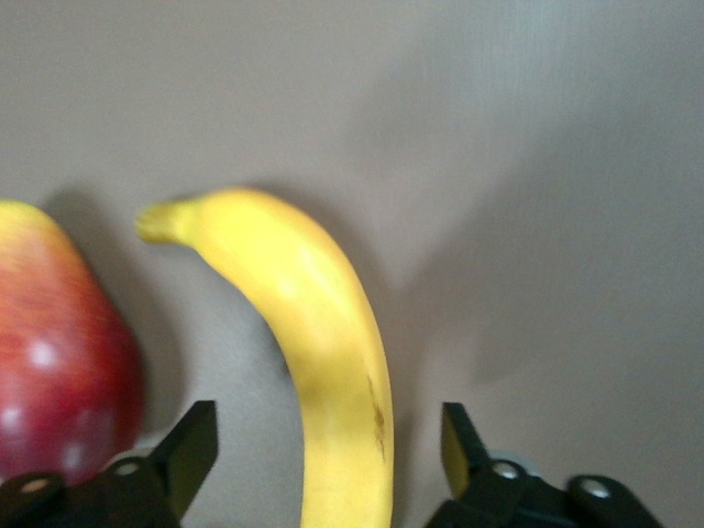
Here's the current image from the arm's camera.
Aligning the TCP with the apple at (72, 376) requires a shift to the left.
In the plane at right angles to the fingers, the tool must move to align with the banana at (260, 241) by 2 cm left and 7 cm up.
